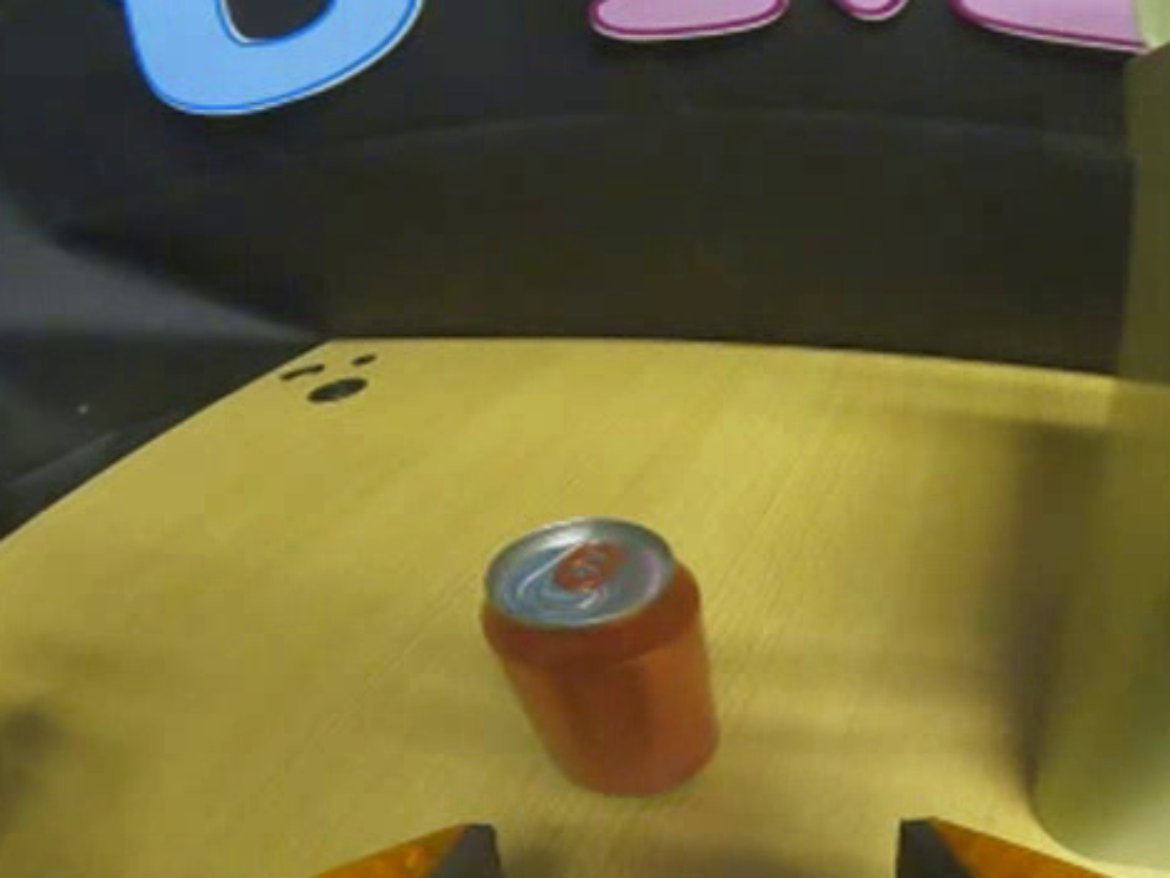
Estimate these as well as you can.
Operator: To grasp the can, what opening width is needed in m?
Robot: Just about 0.063 meters.
Operator: How far is the can from me, looking through this camera in m?
Robot: 0.218 meters, roughly.
